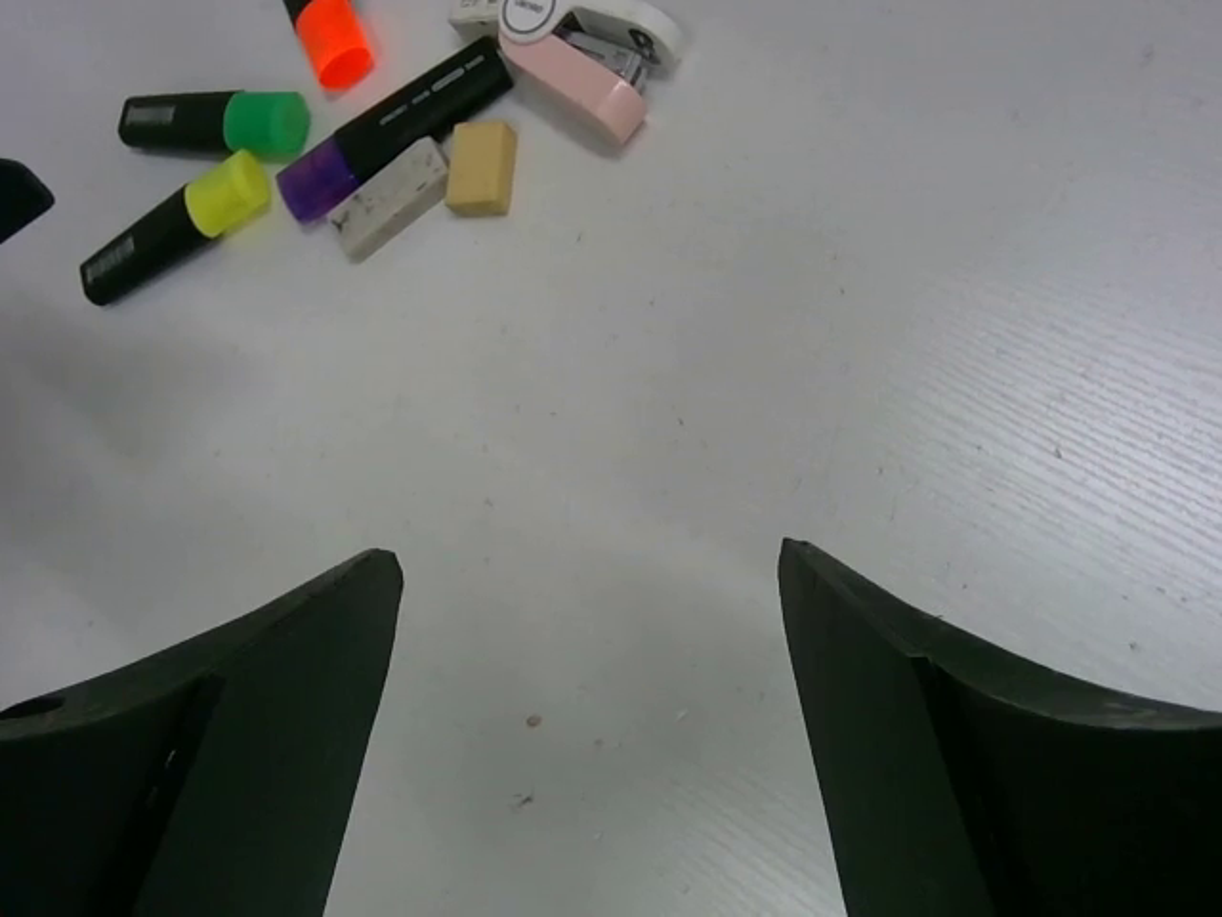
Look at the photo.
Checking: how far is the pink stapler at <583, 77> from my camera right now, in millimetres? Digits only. 260
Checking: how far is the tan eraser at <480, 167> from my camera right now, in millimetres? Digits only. 281
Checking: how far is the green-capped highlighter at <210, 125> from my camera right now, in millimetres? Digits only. 325
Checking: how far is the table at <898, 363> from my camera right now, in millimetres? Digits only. 236
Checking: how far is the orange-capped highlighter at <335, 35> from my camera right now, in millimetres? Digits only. 307
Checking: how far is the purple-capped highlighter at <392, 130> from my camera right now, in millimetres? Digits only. 294
